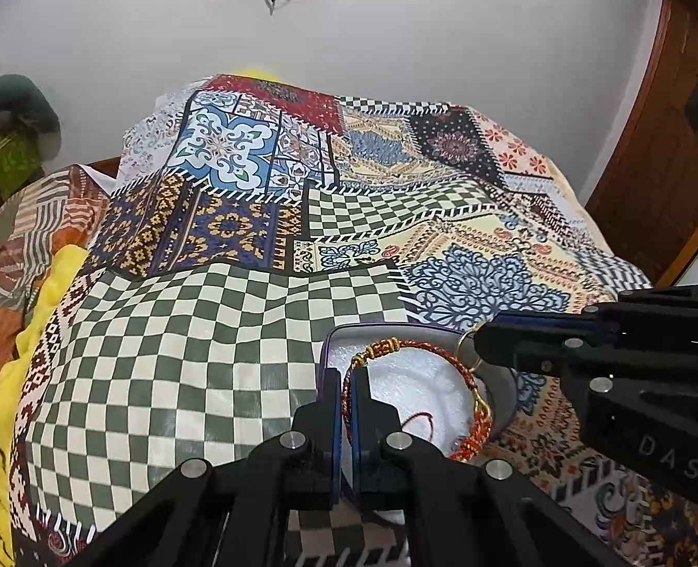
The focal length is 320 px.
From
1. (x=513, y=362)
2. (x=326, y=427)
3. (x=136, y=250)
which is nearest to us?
(x=326, y=427)

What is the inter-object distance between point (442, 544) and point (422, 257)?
0.209 metres

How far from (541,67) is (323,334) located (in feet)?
5.618

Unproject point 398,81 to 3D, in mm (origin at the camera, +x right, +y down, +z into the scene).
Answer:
(202, -839, 1121)

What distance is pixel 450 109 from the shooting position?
597 mm

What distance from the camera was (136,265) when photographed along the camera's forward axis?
0.218 metres

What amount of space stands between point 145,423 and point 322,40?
50.36 inches

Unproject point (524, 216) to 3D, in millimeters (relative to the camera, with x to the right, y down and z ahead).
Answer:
(212, -83, 340)

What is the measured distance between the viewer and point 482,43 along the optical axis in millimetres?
1000

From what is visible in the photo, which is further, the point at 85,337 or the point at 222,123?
the point at 222,123

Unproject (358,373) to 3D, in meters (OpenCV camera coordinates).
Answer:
(0.003, 0.033, 0.116)

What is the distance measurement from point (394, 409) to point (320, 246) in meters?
0.202

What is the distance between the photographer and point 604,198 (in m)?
1.522

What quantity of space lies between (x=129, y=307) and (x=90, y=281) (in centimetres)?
12.0

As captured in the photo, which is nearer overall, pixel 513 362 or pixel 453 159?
pixel 513 362

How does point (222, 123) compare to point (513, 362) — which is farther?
point (222, 123)

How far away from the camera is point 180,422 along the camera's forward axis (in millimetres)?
130

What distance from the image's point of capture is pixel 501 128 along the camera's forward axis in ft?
1.919

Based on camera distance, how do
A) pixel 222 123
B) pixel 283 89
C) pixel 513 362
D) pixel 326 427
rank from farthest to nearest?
pixel 283 89
pixel 222 123
pixel 513 362
pixel 326 427

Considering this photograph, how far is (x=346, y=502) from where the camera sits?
0.129 metres

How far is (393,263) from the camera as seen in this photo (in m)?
0.242

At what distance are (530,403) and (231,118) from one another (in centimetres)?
43.5

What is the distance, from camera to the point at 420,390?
0.146m
